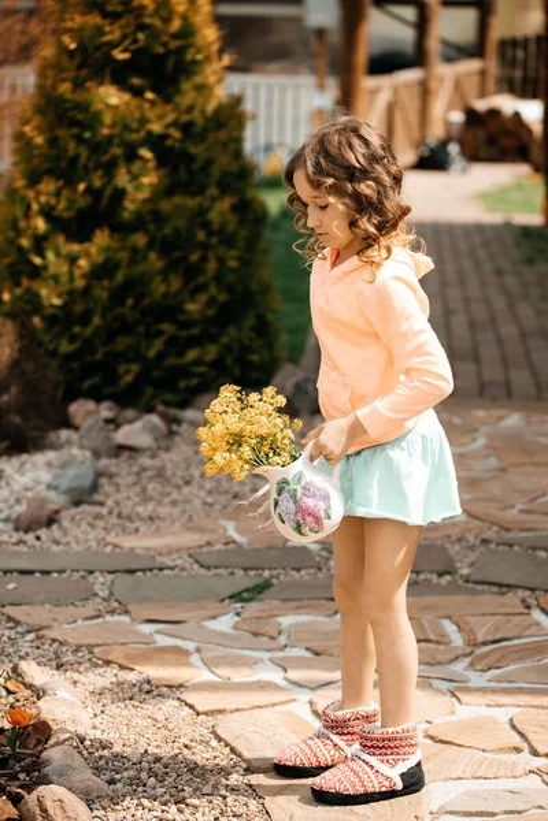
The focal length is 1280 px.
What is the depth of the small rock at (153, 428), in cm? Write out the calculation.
Endpoints: (142, 415), (166, 436)
Actual span ≈ 16.7 cm
Apparent span = √((166 − 142)² + (436 − 415)²) = 32 px
Distance from the camera = focal length × actual span ÷ apparent span = 1280 × 16.7 ÷ 32 = 668.0 cm
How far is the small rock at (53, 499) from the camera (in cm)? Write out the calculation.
Endpoints: (44, 508), (68, 495)
Actual span ≈ 12.2 cm
Apparent span = √((68 − 44)² + (508 − 495)²) = 27 px
Distance from the camera = focal length × actual span ÷ apparent span = 1280 × 12.2 ÷ 27 = 578.4 cm
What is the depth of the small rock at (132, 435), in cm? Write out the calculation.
Endpoints: (113, 438), (154, 438)
Actual span ≈ 20.8 cm
Apparent span = 154 − 113 = 41 px
Distance from the camera = focal length × actual span ÷ apparent span = 1280 × 20.8 ÷ 41 = 649.4 cm
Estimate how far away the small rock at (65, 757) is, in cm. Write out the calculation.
Endpoints: (40, 766), (89, 768)
Actual span ≈ 12.4 cm
Apparent span = √((89 − 40)² + (768 − 766)²) = 49 px
Distance from the camera = focal length × actual span ÷ apparent span = 1280 × 12.4 ÷ 49 = 323.9 cm
